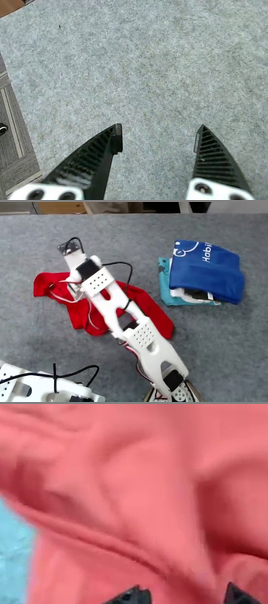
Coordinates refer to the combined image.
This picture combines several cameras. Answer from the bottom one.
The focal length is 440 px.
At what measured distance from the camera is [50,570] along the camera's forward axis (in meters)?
0.176

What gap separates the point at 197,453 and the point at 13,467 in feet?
0.219

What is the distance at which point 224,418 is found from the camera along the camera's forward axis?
0.154 meters

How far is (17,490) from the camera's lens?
0.556 feet

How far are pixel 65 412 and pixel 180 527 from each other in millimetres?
59

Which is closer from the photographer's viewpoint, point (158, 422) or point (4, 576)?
point (158, 422)

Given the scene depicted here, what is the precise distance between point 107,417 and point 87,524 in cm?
3.9

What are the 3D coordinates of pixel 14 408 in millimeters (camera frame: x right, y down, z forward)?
(-42, -34, 167)

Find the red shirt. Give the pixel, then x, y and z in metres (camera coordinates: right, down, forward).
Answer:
[196,488], at (0.022, -0.006, 0.156)

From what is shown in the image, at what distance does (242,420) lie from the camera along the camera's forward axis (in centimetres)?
15.2

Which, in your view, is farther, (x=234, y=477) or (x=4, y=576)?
(x=4, y=576)

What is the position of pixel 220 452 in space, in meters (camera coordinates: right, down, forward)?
(0.030, -0.018, 0.153)

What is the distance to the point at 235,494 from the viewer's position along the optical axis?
153mm

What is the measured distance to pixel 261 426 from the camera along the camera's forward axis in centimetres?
15.0

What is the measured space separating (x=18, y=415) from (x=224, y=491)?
79 millimetres

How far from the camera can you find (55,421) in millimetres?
164

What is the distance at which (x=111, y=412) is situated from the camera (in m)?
0.160
